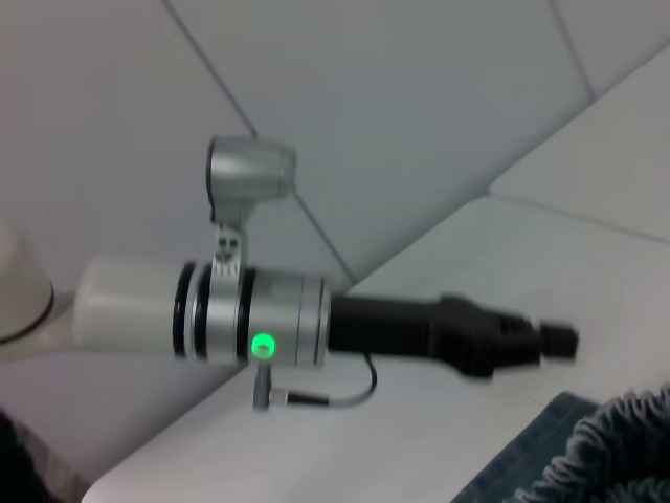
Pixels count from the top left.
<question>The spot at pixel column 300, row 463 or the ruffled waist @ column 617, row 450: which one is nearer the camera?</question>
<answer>ruffled waist @ column 617, row 450</answer>
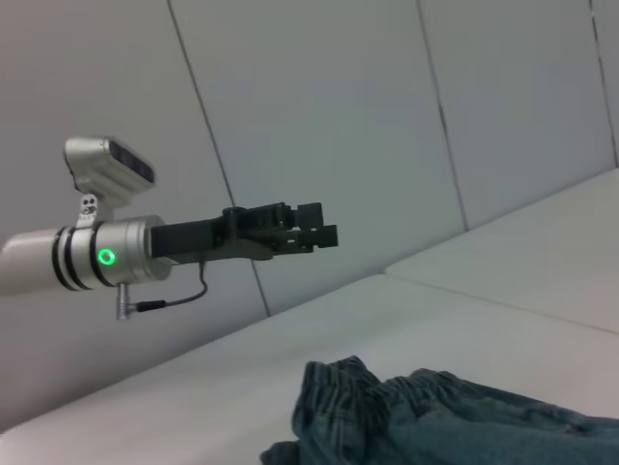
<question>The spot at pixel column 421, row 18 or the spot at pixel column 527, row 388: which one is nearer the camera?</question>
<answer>spot at pixel column 527, row 388</answer>
